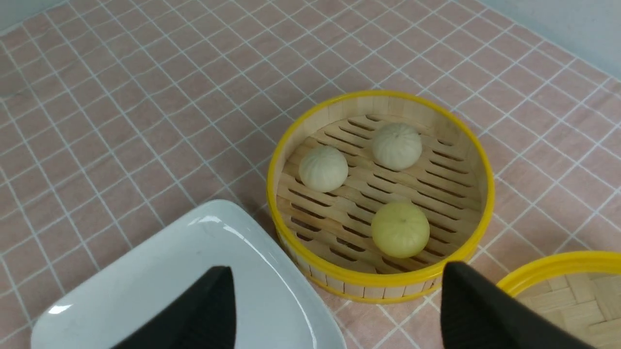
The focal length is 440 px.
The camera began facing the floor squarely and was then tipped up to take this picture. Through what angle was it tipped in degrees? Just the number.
34
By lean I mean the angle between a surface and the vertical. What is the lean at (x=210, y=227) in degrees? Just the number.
69
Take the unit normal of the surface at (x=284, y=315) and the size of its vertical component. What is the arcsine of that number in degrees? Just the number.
87
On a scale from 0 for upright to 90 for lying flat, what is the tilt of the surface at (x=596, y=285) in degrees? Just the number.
69
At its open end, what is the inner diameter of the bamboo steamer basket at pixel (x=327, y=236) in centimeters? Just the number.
21.3
